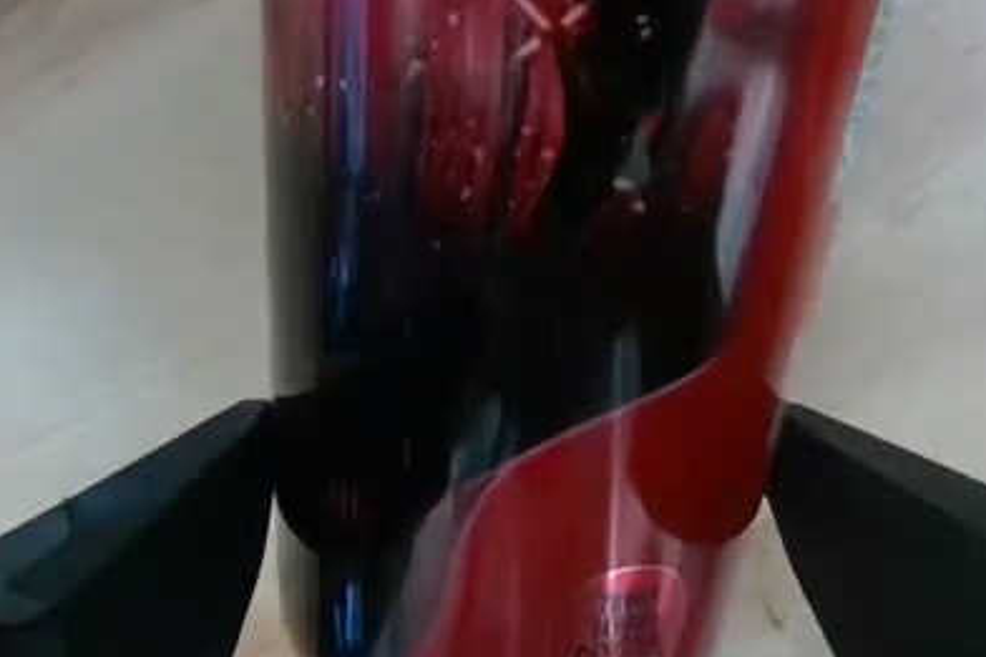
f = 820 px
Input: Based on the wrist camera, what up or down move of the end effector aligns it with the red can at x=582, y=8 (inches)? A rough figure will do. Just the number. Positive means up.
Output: 2
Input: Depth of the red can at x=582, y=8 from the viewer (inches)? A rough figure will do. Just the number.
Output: 3
